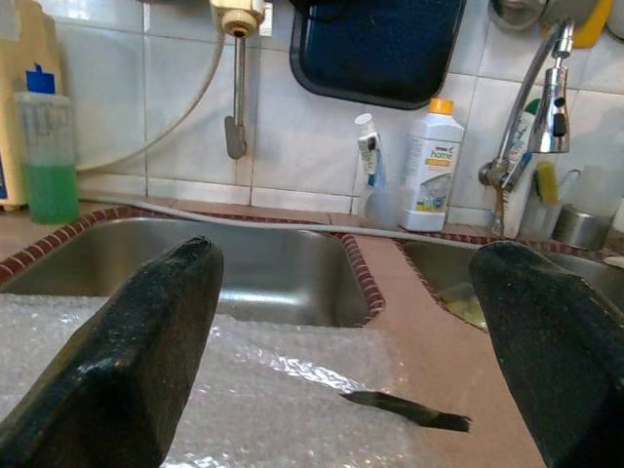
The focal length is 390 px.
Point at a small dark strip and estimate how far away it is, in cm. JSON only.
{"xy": [406, 409], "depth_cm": 26.7}
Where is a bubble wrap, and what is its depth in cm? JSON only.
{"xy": [225, 389], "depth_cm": 25.4}
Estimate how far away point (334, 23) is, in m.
0.599
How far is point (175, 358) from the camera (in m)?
0.071
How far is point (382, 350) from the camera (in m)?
0.323
